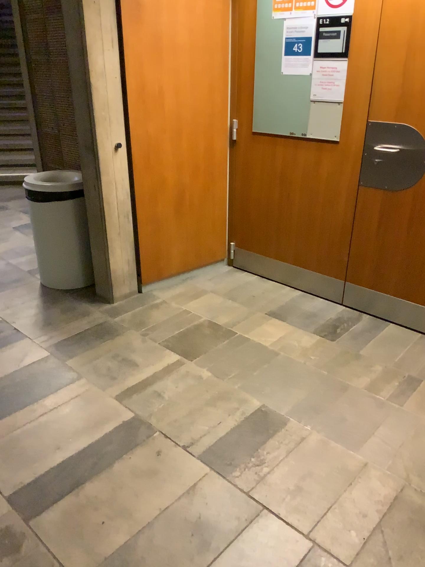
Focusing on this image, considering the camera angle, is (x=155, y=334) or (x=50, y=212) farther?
(x=50, y=212)

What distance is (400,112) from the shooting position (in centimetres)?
243

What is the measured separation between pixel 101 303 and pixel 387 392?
5.91ft

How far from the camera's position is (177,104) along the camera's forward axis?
291cm

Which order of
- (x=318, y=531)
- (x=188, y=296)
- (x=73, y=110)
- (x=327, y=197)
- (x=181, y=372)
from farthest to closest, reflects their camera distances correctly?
1. (x=188, y=296)
2. (x=327, y=197)
3. (x=73, y=110)
4. (x=181, y=372)
5. (x=318, y=531)

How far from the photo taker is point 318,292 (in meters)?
3.15

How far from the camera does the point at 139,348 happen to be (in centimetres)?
259

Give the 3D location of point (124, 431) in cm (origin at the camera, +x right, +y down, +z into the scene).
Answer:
(-37, 66, 199)

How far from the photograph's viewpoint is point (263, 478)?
1.76 m

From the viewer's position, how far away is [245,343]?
2.64 meters

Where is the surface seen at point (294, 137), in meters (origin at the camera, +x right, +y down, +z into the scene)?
(0.51, -0.87, 2.90)

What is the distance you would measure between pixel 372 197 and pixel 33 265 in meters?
2.52

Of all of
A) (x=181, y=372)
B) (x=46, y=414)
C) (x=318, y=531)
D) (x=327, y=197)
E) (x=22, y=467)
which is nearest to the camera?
(x=318, y=531)

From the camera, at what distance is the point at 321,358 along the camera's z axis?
8.20 ft

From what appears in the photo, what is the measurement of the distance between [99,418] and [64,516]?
49cm

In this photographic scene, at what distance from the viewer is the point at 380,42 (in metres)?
2.39

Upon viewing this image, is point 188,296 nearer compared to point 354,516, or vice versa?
point 354,516

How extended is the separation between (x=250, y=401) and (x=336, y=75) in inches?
71.6

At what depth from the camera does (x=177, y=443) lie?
1.93m

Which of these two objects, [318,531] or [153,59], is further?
[153,59]

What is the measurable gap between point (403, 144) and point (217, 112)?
1.24 meters

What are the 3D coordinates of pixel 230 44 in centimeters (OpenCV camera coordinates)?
(12, -147, 295)

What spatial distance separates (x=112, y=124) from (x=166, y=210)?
66cm
